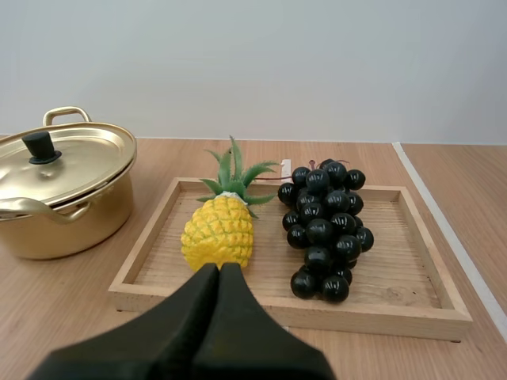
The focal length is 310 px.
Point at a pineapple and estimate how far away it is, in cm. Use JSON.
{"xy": [217, 237], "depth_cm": 22.3}
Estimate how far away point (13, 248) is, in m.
0.271
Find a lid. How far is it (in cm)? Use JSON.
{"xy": [53, 164], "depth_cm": 28.6}
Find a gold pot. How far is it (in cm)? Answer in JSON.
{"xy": [66, 185], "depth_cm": 26.6}
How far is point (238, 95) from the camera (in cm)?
44.2
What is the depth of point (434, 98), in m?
0.416
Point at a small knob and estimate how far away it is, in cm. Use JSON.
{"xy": [37, 142], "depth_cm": 27.7}
